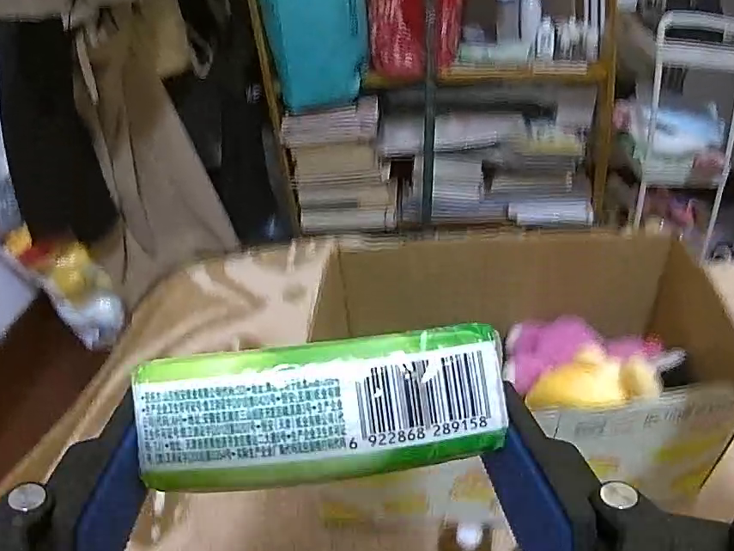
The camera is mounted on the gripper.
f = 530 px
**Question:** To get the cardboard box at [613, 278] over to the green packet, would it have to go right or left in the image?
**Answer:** Left

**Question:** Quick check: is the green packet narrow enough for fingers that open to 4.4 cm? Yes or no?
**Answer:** Yes

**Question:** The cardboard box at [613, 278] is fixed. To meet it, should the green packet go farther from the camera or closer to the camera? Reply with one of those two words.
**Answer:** Farther

